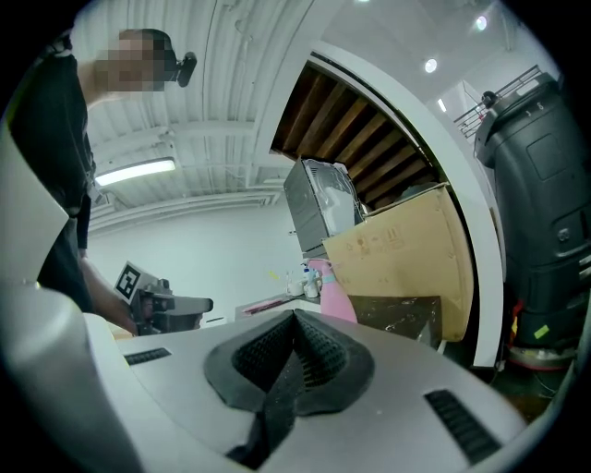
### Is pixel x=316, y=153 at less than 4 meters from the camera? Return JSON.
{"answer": true}

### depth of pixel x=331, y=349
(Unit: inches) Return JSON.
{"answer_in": 2.4}

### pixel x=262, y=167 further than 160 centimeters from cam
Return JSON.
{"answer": true}

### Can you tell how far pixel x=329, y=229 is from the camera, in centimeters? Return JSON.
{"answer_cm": 106.5}

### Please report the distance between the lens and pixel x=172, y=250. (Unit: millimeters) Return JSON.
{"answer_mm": 2051}

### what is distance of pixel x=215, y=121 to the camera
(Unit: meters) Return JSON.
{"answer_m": 1.247}

